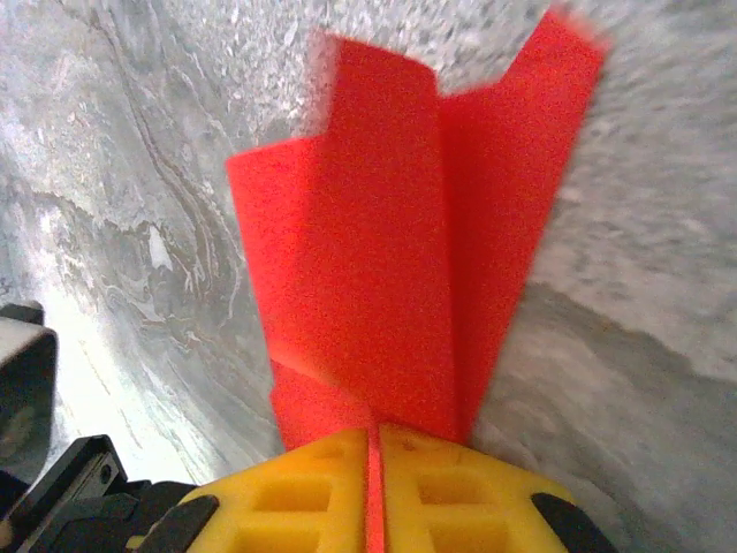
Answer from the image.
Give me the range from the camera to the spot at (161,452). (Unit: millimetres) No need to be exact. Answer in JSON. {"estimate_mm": 246}
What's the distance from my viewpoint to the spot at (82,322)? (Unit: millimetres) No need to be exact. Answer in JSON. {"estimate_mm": 322}
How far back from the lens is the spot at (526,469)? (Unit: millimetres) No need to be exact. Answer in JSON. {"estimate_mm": 76}
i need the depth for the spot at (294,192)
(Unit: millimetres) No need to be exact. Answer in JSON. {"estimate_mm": 102}
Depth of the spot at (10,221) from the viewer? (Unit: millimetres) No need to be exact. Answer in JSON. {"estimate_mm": 481}
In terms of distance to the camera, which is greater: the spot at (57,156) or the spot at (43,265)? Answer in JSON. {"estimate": "spot at (43,265)"}
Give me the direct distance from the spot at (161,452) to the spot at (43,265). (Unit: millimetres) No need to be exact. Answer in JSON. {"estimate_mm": 249}
